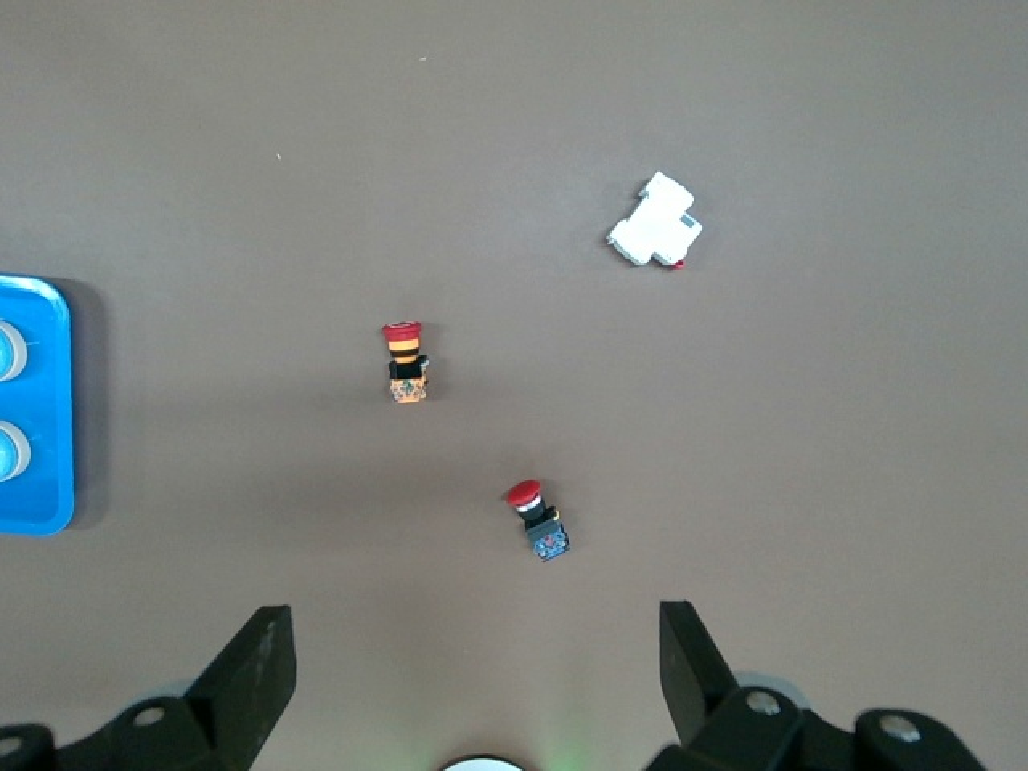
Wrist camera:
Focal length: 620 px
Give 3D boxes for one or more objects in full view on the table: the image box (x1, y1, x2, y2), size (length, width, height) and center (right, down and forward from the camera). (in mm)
1. toy figure with red hat: [506, 480, 570, 562], [81, 38, 33], [26, 136, 645] mm

